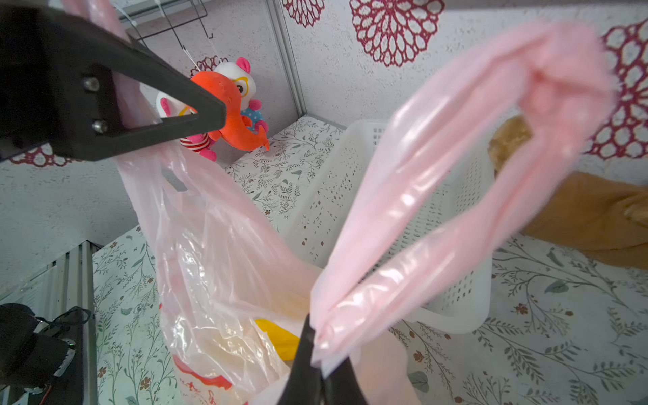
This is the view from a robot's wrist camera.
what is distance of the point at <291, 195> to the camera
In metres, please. It's 0.551 metres away.
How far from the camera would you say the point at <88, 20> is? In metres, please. Depth: 0.106 metres.
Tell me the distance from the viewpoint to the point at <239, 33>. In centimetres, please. The camera is 62.9 centimetres from the point at <239, 33>.
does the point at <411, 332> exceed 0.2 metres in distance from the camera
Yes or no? Yes.
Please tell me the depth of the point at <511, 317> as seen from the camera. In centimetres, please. The point at <511, 317> sits about 30.2 centimetres away.
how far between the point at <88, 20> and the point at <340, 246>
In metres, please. I'd say 0.151 metres.
